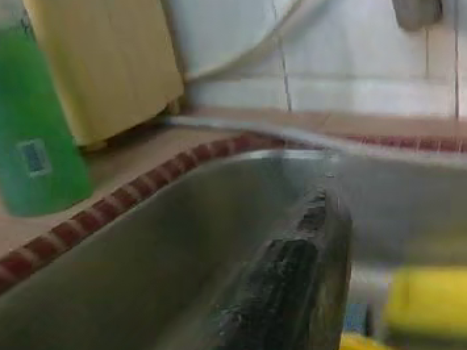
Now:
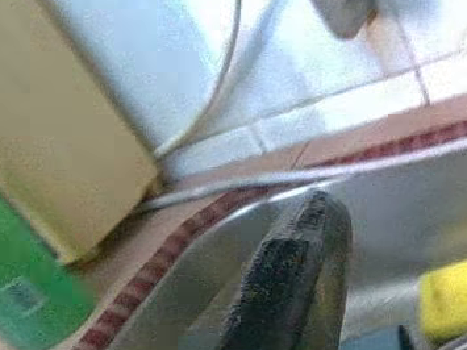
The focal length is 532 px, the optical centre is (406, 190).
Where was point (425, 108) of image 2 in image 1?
[453, 118]
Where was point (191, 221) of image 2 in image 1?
[203, 148]
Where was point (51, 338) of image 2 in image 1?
[45, 207]
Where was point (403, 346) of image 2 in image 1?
[366, 324]
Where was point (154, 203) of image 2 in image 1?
[171, 120]
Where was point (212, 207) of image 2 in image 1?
[226, 142]
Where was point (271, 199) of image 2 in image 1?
[285, 153]
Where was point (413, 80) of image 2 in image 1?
[450, 90]
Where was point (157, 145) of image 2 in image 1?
[190, 69]
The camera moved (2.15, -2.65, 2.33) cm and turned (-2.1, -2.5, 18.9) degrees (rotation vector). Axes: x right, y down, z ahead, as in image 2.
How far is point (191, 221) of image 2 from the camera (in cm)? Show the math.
Match in image 1: (203, 148)
Lens distortion: small
Without the rotation = (203, 148) rotated by (2.1, 2.5, -18.9) degrees = (223, 193)
Disparity in x = 223 - 191 = 32 px
Pixels from centre = 223 - 406 = -183 px
Depth = (focal length · move right - pixels from centre · move ahead) / disparity = (532 · 2.15 - (-183) · 2.33) / 32 = (1143.8 - (-426.39)) / 32 = 1570.19 / 32 = 49.1 cm
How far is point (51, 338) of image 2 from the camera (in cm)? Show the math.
Match in image 1: (45, 207)
Lens distortion: small
Without the rotation = (45, 207) rotated by (2.1, 2.5, -18.9) degrees = (100, 296)
Disparity in x = 100 - 51 = 49 px
Pixels from centre = 100 - 406 = -306 px
Depth = (focal length · move right - pixels from centre · move ahead) / disparity = (532 · 2.15 - (-306) · 2.33) / 49 = (1143.8 - (-712.98)) / 49 = 1856.78 / 49 = 37.9 cm
